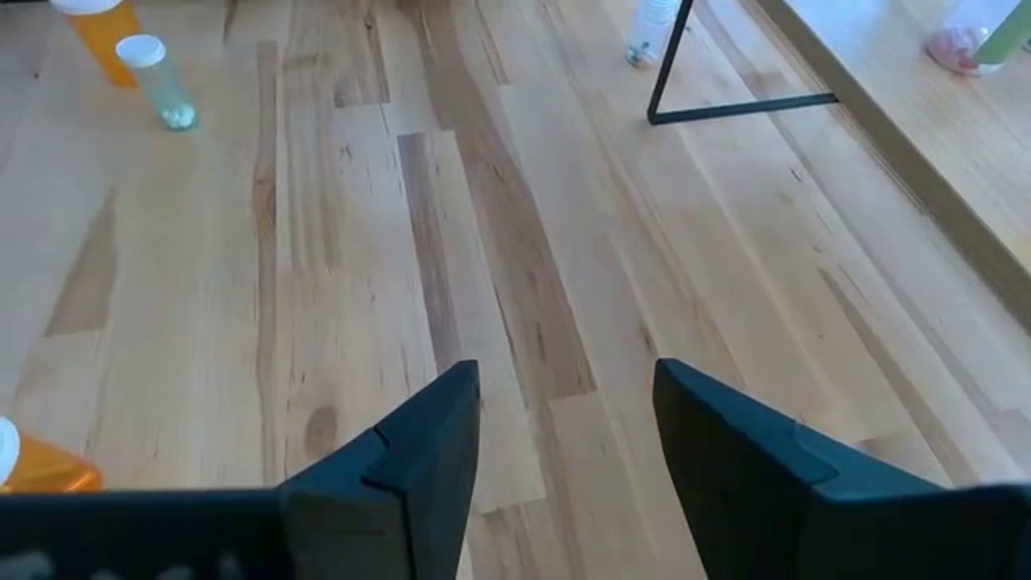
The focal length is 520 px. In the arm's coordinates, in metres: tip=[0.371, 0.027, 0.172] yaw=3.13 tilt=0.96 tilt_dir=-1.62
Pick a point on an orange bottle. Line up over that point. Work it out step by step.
Orange bottle: at (41, 469)
Going straight down, the gripper lands at: (529, 532)
Error right in the picture ≈ -0.221 m
Error up in the picture ≈ 0.019 m
Picture right, in the arm's axes = (cos(yaw), sin(yaw)) = (cos(3.13), sin(3.13)) = (-1.000, 0.012)
Picture up, in the arm's axes = (-sin(yaw), cos(yaw)) = (-0.012, -1.000)
Move = error right × picture right + error up × picture up = -0.221 × (-1.000, 0.012) + 0.019 × (-0.012, -1.000) = (0.221, -0.022) m
New position = tip + move = (0.371, 0.027) + (0.221, -0.022) = (0.592, 0.005) m
Distance to move = √(0.221² + (-0.022)²) = 0.222 m
Lined up before moving (within 0.02 m)? 0.222 ≥ 0.02, so no
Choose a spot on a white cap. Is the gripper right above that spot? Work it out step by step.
White cap: at (140, 50)
Going straight down, the gripper lands at: (529, 532)
Error right in the picture ≈ -0.262 m
Error up in the picture ≈ 0.281 m
Picture right, in the arm's axes = (cos(yaw), sin(yaw)) = (cos(3.13), sin(3.13)) = (-1.000, 0.012)
Picture up, in the arm's axes = (-sin(yaw), cos(yaw)) = (-0.012, -1.000)
Move = error right × picture right + error up × picture up = -0.262 × (-1.000, 0.012) + 0.281 × (-0.012, -1.000) = (0.259, -0.284) m
New position = tip + move = (0.371, 0.027) + (0.259, -0.284) = (0.630, -0.257) m
Distance to move = √(0.259² + (-0.284)²) = 0.384 m
Lined up (within 0.02 m)? 0.384 ≥ 0.02, so no
